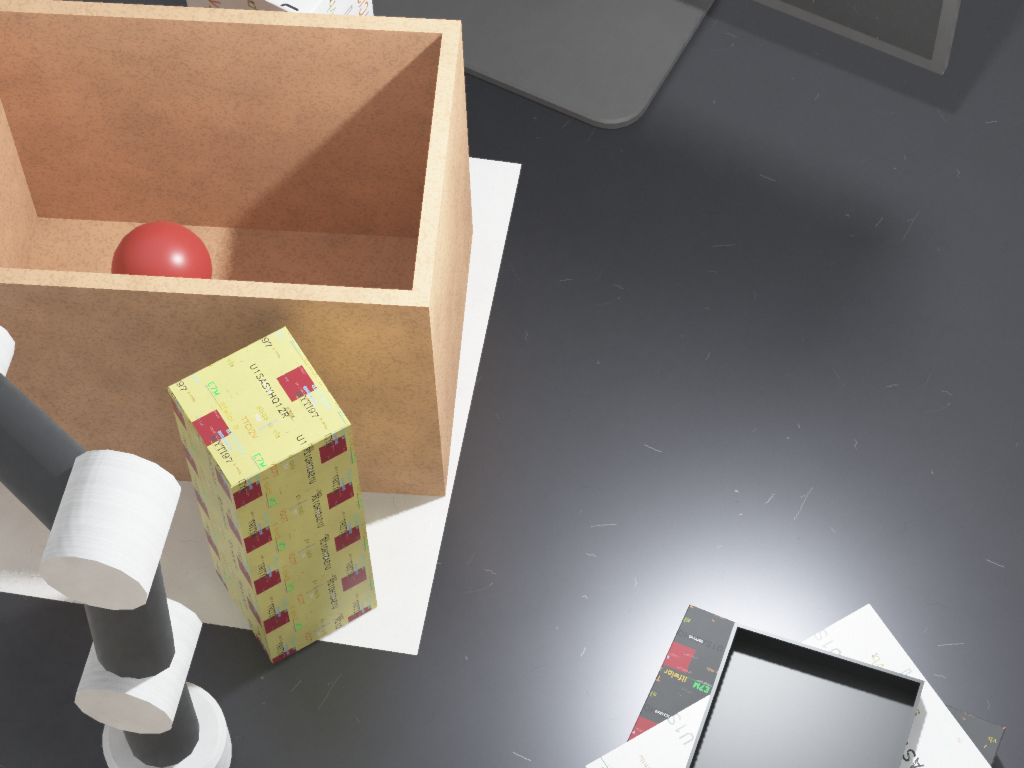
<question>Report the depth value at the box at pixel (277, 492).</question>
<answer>Approximately 1.38m.</answer>
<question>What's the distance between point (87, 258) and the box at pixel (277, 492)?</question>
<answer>Approximately 0.37m.</answer>
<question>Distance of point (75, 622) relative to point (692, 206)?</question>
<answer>Approximately 0.49m.</answer>
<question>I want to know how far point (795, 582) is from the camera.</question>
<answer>Approximately 1.56m.</answer>
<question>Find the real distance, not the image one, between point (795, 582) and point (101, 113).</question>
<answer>Approximately 0.52m.</answer>
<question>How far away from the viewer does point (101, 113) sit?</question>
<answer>Approximately 1.60m.</answer>
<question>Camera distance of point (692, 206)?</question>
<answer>Approximately 1.70m.</answer>
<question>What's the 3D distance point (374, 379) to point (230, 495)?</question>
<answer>Approximately 0.15m.</answer>
